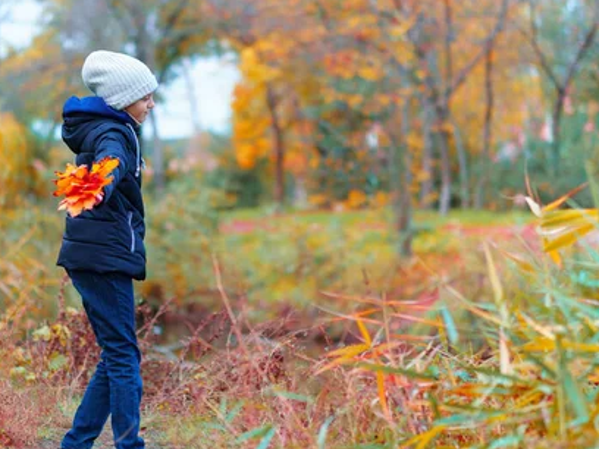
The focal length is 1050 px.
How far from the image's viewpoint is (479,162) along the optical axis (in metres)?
26.8

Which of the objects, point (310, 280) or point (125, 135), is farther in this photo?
point (310, 280)

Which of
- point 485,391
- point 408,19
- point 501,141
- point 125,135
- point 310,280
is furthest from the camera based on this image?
point 501,141

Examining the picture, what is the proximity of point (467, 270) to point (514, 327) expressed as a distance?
9.98 meters

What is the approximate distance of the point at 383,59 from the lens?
2124 cm

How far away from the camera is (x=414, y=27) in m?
19.9

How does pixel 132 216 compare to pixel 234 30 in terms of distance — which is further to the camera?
pixel 234 30

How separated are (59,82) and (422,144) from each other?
9.64 metres

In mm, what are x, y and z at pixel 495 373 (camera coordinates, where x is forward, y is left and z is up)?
(3168, -583, -444)

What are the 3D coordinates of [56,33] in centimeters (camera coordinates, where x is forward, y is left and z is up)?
(2814, 656, 517)

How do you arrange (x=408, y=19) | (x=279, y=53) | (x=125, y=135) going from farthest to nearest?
(x=279, y=53) → (x=408, y=19) → (x=125, y=135)

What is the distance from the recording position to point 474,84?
29871 mm

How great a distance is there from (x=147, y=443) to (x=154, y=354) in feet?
4.06

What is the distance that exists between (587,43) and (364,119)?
9918 millimetres

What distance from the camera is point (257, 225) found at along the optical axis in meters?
22.0

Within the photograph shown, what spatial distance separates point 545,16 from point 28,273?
1551cm

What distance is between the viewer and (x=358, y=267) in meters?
14.7

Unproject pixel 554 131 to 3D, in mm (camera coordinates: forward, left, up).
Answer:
(21622, -5168, 1895)

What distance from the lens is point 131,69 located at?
3988 millimetres

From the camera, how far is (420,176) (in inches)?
1049

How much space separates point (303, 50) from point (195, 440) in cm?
1953

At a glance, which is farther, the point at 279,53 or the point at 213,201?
the point at 279,53

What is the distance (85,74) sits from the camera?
13.2ft
